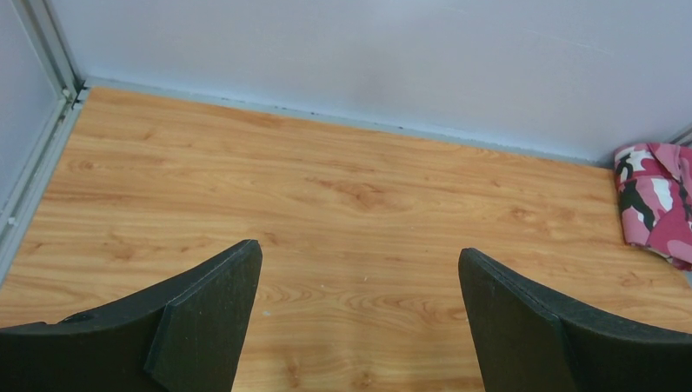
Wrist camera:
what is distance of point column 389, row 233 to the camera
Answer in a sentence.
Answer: The distance from the camera to point column 389, row 233 is 0.586 metres.
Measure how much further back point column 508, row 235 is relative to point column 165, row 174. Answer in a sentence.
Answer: Taking point column 165, row 174 as the reference, point column 508, row 235 is farther away by 0.105 metres.
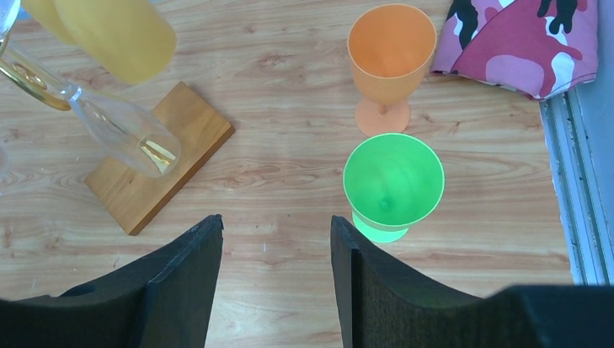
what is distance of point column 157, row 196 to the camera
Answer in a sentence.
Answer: The distance from the camera to point column 157, row 196 is 0.498 metres.
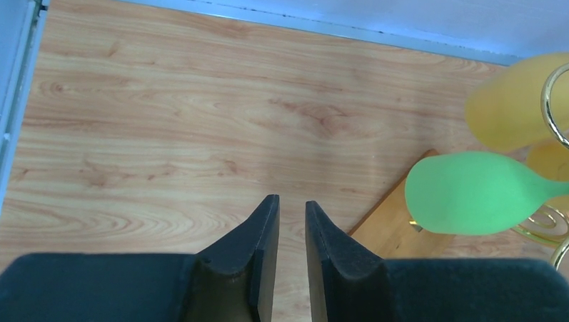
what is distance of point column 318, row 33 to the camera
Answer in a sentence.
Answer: The distance from the camera to point column 318, row 33 is 0.519 metres.
